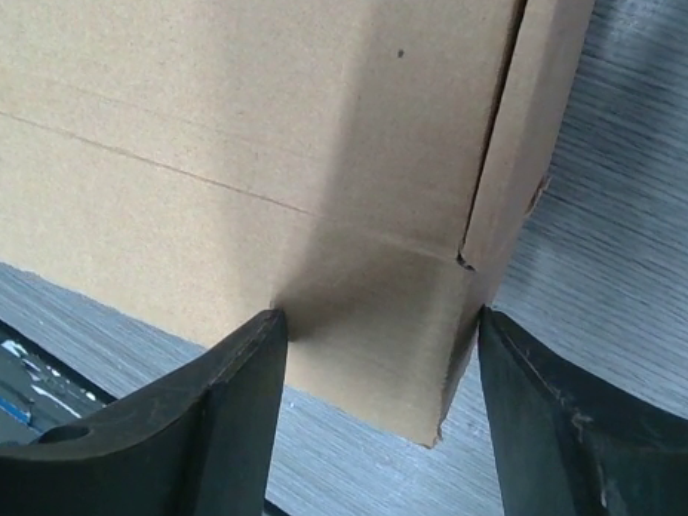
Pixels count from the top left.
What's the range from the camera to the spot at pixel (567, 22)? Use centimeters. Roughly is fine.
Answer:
I'd estimate 11 centimeters.
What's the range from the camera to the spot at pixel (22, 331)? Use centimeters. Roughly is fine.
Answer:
I'd estimate 34 centimeters.
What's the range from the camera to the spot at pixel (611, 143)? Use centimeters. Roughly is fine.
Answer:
I'd estimate 15 centimeters.
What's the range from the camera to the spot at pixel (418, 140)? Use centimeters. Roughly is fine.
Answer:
I'd estimate 11 centimeters.
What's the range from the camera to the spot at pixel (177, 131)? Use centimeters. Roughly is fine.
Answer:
I'd estimate 14 centimeters.
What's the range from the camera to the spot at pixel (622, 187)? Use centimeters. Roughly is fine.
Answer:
I'd estimate 15 centimeters.
